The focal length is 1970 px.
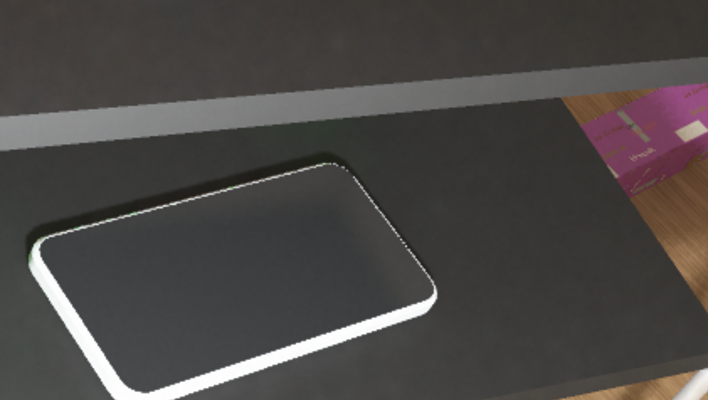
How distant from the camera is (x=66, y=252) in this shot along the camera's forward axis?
718 mm

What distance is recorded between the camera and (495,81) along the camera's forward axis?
0.58m

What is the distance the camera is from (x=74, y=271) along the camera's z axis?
0.71m

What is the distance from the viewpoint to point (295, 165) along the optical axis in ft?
2.67

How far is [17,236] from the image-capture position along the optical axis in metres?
0.72

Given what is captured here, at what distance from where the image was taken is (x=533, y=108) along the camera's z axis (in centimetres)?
91.0

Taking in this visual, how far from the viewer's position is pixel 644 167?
1211mm

